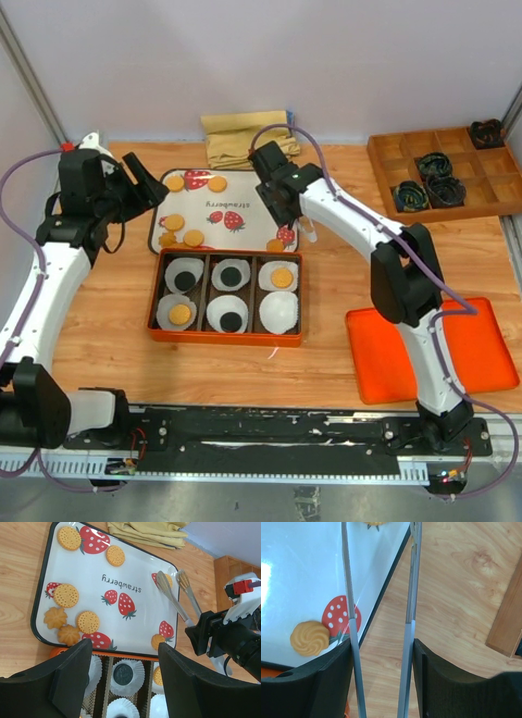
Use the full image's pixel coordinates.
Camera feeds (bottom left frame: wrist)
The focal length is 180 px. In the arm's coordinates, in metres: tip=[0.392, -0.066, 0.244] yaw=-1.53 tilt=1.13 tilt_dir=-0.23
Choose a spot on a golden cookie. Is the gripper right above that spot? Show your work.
Golden cookie: at (168, 579)
Spot straight below the gripper: (65, 648)
Offset right in the image ≈ 0.257 m
Offset up in the image ≈ 0.200 m
Image right, in the arm's axes = (cos(yaw), sin(yaw)) = (cos(-1.53), sin(-1.53)) = (0.041, -0.999)
Image up, in the arm's axes = (-sin(yaw), cos(yaw)) = (0.999, 0.041)
Move = offset right * image right + offset up * image up = 0.257 * (0.041, -0.999) + 0.200 * (0.999, 0.041) = (0.210, -0.249) m
Target = tip + move = (0.392, -0.066) + (0.210, -0.249) = (0.602, -0.315) m
Distance to move = sqrt(0.210^2 + (-0.249)^2) = 0.326 m
Lined up (within 0.02 m)? 0.326 >= 0.02, so no
